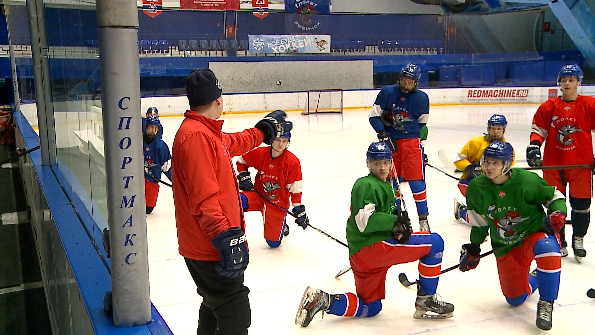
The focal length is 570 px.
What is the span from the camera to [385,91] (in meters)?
4.90

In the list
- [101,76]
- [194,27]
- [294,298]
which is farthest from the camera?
[194,27]

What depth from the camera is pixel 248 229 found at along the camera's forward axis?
490 cm

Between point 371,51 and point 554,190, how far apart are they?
18.3m

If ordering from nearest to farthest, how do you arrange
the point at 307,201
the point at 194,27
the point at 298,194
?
1. the point at 298,194
2. the point at 307,201
3. the point at 194,27

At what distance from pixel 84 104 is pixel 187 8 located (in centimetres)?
1862

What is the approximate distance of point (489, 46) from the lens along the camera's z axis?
2267 cm

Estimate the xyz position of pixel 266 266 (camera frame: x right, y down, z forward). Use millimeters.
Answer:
(-213, 681, 3943)

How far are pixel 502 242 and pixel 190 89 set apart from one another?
196 cm

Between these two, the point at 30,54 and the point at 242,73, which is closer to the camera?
the point at 30,54

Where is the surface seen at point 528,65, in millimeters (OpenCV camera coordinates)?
(7898, -3476, 19516)

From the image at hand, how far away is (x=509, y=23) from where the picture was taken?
76.3ft

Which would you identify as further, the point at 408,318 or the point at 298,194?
the point at 298,194

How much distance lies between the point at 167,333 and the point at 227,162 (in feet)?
2.04

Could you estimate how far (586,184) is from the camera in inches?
154

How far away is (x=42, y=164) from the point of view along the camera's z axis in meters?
4.04

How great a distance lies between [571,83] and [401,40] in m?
17.8

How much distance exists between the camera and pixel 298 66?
752 inches

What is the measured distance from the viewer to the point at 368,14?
70.0 ft

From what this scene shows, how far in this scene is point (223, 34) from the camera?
63.2 ft

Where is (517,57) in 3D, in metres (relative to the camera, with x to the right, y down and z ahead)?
(7.90, -3.94, 20.55)

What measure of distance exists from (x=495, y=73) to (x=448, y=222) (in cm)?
1623

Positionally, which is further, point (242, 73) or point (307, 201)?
point (242, 73)
